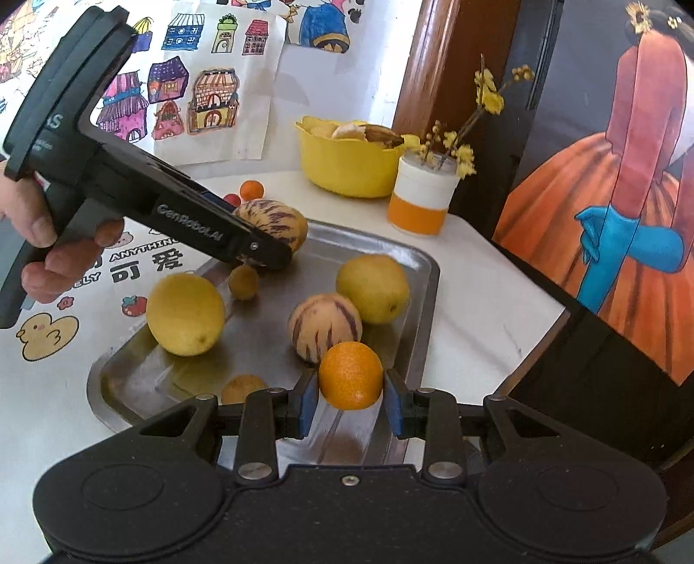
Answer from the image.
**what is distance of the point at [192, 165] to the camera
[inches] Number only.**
16.9

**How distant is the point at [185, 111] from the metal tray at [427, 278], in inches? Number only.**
15.9

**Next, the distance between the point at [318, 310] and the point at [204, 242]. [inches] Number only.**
3.6

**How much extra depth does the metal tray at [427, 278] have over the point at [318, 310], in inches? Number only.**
4.1

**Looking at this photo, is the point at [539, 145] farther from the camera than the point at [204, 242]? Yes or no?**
yes

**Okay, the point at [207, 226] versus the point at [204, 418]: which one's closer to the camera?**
point at [204, 418]

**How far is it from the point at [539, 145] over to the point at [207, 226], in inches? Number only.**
26.5

